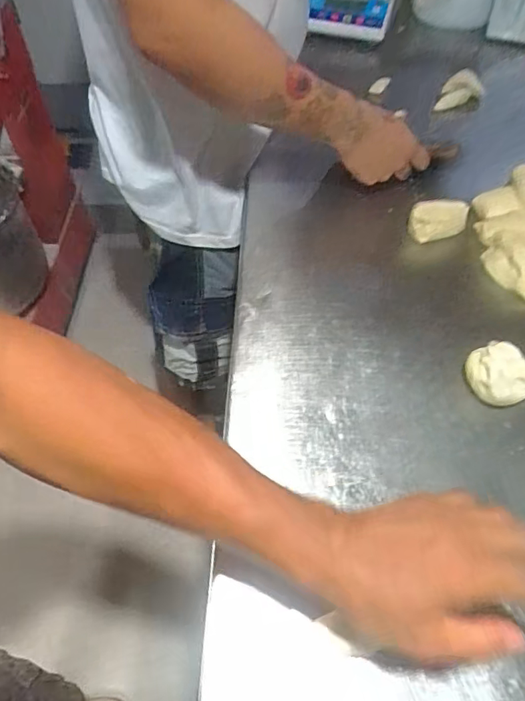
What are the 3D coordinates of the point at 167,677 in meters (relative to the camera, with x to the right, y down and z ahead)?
(-0.193, 0.667, 1.056)

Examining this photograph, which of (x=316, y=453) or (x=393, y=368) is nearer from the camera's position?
(x=316, y=453)

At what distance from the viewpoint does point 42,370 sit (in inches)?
10.33

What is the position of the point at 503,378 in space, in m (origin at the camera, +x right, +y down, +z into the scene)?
(0.224, 0.026, 0.478)

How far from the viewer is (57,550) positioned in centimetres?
115.3

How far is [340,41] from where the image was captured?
0.935 m

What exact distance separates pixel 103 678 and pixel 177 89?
110.2 cm

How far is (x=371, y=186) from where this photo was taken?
699 millimetres

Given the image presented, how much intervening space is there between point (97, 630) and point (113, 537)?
18.7cm

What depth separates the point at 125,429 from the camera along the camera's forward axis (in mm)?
284

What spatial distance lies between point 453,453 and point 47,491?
985 mm

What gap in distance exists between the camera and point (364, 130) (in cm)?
61.3

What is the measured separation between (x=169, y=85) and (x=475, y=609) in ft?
1.849

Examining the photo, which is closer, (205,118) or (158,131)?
(205,118)

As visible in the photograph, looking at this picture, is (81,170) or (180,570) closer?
(180,570)

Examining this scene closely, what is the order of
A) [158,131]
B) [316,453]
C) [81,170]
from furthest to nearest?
[81,170], [158,131], [316,453]

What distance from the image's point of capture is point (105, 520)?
117.2cm

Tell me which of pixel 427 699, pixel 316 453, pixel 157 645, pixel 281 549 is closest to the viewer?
pixel 281 549

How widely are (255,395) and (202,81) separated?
1.070 ft

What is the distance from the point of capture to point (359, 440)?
0.486 m

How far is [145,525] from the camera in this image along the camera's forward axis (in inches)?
46.28

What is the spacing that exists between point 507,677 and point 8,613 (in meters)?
1.074

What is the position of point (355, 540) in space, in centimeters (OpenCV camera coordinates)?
(5.6, 11.4, 31.2)
